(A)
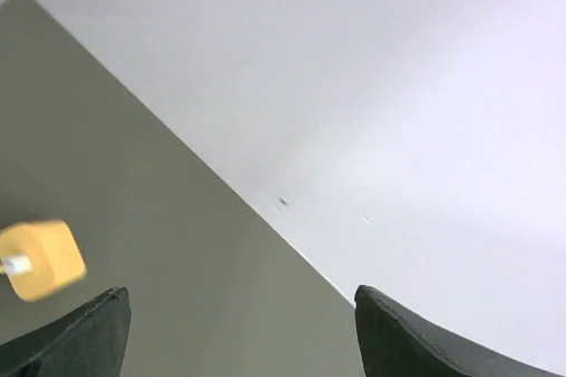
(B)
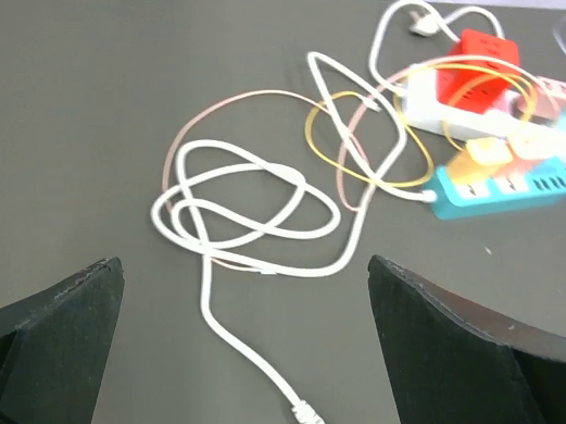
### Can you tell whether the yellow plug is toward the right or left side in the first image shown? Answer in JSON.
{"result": "left"}

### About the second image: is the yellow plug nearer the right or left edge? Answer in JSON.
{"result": "right"}

